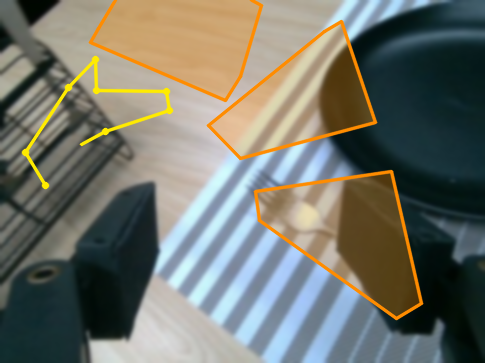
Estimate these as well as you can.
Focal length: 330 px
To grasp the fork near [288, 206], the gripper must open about 2.3 centimetres.
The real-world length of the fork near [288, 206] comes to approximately 7.7 centimetres.
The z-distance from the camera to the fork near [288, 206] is 26.2 centimetres.
